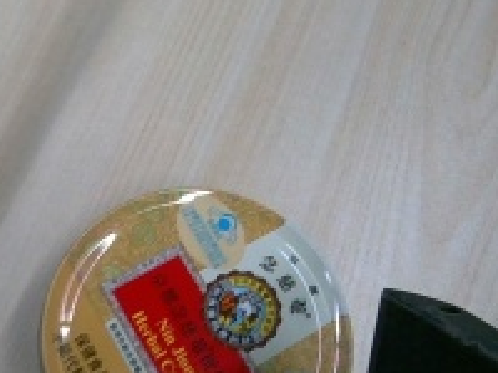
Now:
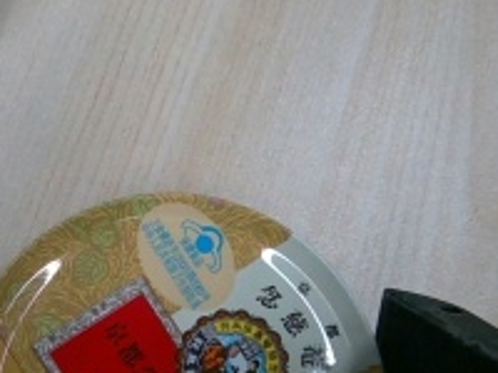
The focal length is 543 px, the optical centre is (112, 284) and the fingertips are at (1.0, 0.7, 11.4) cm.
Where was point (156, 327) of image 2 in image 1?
[187, 279]
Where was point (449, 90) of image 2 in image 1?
[405, 143]
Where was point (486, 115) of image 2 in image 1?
[433, 163]
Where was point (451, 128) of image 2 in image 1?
[407, 169]
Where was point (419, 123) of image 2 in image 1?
[383, 164]
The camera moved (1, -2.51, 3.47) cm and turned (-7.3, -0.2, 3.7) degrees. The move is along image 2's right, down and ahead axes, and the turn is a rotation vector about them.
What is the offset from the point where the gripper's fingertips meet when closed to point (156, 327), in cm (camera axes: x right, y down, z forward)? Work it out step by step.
In image 1: (187, 279)
Lens distortion: small
Corrected for the turn = (187, 279) rotated by (7.3, 0.2, -3.7) degrees = (187, 204)
Disparity in y = 204 - 327 = -123 px
Pixels from centre = 204 - 284 = -80 px
Depth = (focal length * move down - pixels from centre * move ahead) / disparity = (543 * (-2.51) - (-80) * 3.47) / (-123) = (-1362.93 - (-277.6)) / (-123) = -1085.33 / (-123) = 8.8 cm
Right of the camera = (x - centre x) * depth / focal length = (156 - 112) * 8.8 / 543 = 0.7 cm
Down from the camera = (y - centre y) * depth / focal length = (327 - 284) * 8.8 / 543 = 0.7 cm
Offset = (right, down, depth) - fingertips = (0.7, 0.7, 8.8) - (1.0, 0.7, 11.4) = (-0.3, 0.0, -2.6) cm
Between the fingers? yes
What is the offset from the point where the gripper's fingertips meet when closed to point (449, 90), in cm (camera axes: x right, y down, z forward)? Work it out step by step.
In image 1: (405, 143)
Lens distortion: small
Corrected for the turn = (405, 143) rotated by (7.3, 0.2, -3.7) degrees = (408, 46)
Disparity in y = 46 - 90 = -44 px
Pixels from centre = 46 - 284 = -238 px
Depth = (focal length * move down - pixels from centre * move ahead) / disparity = (543 * (-2.51) - (-238) * 3.47) / (-44) = (-1362.93 - (-825.86)) / (-44) = -537.07 / (-44) = 12.2 cm
Right of the camera = (x - centre x) * depth / focal length = (449 - 112) * 12.2 / 543 = 7.6 cm
Down from the camera = (y - centre y) * depth / focal length = (90 - 284) * 12.2 / 543 = -4.4 cm
Offset = (right, down, depth) - fingertips = (7.6, -4.4, 12.2) - (1.0, 0.7, 11.4) = (6.6, -5.1, 0.8) cm
Between the fingers? no
